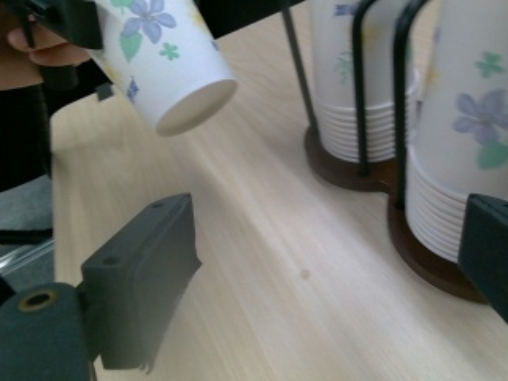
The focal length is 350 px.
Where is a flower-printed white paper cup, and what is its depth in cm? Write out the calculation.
Location: (159, 59)
Edges: (113, 82), (207, 28)
Size in the image = sqrt((207 - 113)^2 + (82 - 28)^2) = 108 px
True size: about 5.5 cm
Depth = focal length * true size / size in the image = 350 * 5.5 / 108 = 17.8 cm
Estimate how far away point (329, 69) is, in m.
0.21
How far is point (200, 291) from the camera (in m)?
0.22
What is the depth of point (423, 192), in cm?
17.0
